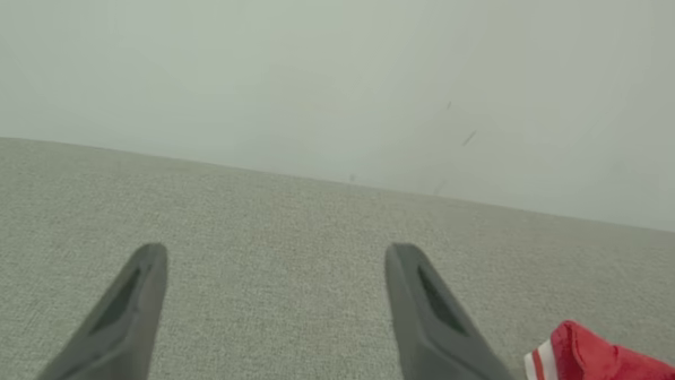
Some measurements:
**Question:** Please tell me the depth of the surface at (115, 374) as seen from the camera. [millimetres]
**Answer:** Approx. 77 mm

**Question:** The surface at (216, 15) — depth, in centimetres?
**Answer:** Approx. 56 cm

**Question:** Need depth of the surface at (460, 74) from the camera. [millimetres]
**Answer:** Approx. 600 mm

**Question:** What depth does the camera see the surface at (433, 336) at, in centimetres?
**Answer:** Approx. 8 cm

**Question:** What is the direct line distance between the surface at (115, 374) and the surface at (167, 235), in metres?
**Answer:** Approx. 0.27 m

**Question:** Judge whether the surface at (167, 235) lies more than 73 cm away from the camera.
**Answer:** No

